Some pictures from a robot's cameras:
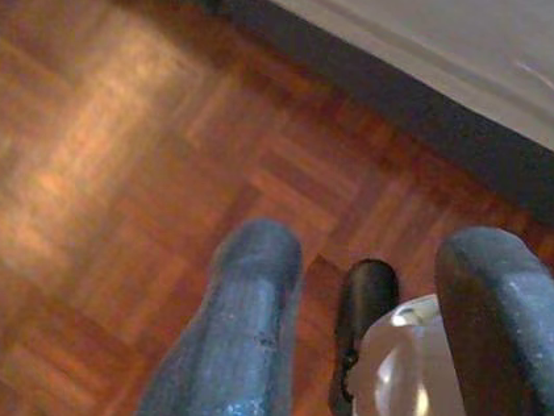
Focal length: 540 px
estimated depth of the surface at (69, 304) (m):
0.707
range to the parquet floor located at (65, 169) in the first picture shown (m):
0.719
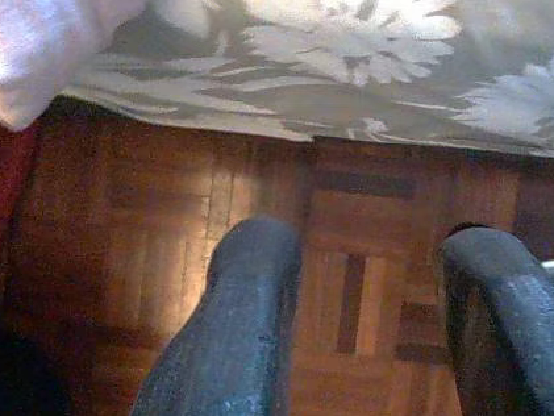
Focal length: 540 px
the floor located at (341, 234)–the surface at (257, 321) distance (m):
0.602
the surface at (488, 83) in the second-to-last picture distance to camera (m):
0.424
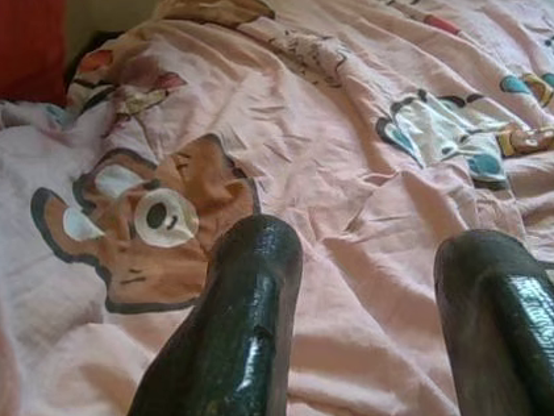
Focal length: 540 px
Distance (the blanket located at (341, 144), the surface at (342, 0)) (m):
0.430
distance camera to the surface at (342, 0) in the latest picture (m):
0.870
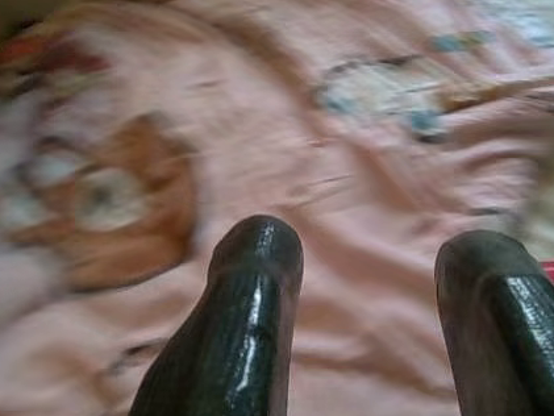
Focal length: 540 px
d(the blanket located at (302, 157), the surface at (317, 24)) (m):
0.328
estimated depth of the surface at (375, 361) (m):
0.301
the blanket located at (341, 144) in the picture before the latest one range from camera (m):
0.543
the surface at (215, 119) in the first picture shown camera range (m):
0.706
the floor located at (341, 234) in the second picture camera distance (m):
0.661
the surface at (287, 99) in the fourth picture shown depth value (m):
0.576
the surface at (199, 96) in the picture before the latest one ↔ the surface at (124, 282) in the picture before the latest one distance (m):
0.265
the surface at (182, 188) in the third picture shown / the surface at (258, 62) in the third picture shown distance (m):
0.266
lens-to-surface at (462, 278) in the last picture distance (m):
0.086
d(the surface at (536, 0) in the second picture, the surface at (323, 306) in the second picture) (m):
0.488
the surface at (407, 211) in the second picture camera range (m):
0.649
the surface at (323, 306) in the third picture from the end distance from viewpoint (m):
0.670
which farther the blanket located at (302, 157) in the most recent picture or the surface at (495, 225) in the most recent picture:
blanket located at (302, 157) in the most recent picture
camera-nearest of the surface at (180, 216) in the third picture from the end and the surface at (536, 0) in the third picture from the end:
surface at (536, 0) in the third picture from the end
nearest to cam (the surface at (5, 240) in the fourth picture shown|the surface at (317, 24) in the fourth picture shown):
surface at (5, 240) in the fourth picture shown
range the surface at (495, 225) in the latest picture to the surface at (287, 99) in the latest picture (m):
0.265
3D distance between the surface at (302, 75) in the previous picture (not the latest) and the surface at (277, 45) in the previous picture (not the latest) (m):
0.085
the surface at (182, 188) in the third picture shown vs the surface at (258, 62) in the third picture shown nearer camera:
surface at (182, 188) in the third picture shown
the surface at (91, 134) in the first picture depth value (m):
0.719
